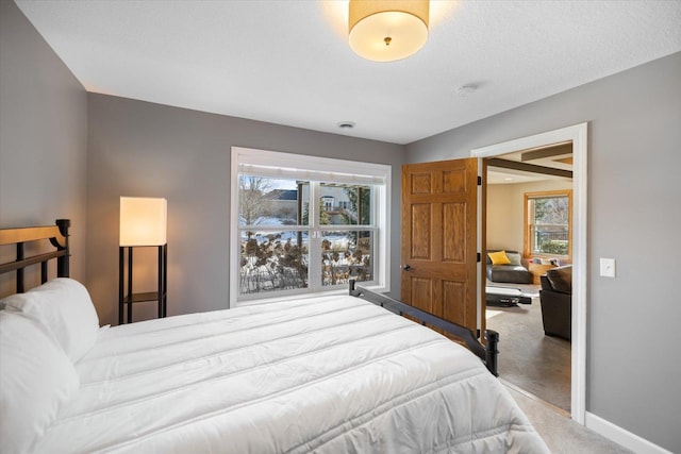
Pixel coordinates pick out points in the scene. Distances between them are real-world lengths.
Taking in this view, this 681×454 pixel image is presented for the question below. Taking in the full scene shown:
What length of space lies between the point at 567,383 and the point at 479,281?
1117mm

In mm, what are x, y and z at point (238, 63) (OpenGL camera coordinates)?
(-669, 1079, -1968)

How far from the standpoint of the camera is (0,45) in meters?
1.36

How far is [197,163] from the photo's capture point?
9.18 ft

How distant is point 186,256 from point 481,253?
2.86m

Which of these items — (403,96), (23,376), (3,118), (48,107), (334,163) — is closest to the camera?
(23,376)

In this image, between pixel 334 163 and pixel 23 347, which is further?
pixel 334 163

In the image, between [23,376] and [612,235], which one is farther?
[612,235]

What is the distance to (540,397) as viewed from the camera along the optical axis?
2.49m

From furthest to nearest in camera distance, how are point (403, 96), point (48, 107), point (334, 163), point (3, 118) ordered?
point (334, 163)
point (403, 96)
point (48, 107)
point (3, 118)

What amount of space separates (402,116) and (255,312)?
2234mm

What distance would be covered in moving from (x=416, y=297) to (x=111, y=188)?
3.12m

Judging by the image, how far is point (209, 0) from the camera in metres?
1.41

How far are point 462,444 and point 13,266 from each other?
6.88 feet

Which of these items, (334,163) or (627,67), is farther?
(334,163)

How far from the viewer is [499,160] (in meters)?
4.26

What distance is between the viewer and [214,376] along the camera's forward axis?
1.25m

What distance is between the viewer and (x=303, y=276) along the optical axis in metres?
3.54

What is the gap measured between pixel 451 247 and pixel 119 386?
112 inches

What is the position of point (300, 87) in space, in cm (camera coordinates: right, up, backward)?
(-31, 108, -231)

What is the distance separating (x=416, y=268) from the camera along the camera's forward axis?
3.37 m

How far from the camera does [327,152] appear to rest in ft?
11.3

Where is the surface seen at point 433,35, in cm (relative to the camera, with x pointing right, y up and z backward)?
(51, 105, -164)
